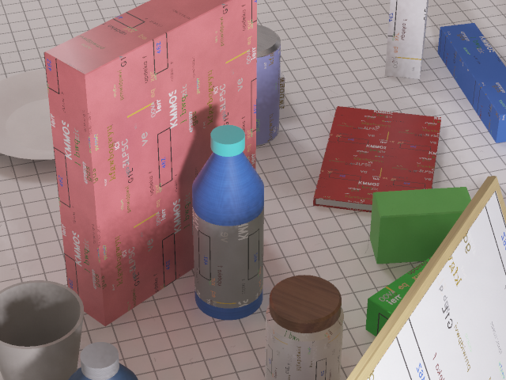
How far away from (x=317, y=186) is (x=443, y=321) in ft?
1.391

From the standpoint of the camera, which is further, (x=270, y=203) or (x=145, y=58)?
(x=270, y=203)

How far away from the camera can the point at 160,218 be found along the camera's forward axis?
1.274 metres

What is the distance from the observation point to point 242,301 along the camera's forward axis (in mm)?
1281

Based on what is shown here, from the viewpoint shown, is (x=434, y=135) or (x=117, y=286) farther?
(x=434, y=135)

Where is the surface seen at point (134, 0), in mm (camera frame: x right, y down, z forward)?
(-153, -244, 1772)

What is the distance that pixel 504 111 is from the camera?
4.939 ft

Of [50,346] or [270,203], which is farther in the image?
[270,203]

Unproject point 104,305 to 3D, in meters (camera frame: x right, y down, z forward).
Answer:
(-0.137, 0.107, 1.268)

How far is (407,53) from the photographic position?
160.7 cm

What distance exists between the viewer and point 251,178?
1.218 metres

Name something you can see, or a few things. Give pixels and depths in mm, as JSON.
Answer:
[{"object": "jar", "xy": [303, 330], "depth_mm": 1146}, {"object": "book", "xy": [375, 157], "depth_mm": 1482}]

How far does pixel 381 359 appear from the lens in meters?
0.960

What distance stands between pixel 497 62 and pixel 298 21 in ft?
0.905

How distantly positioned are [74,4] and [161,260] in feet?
1.864

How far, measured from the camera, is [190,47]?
1.201 m

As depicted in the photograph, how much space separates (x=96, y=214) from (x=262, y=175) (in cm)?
31.0

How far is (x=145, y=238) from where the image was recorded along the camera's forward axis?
50.01 inches
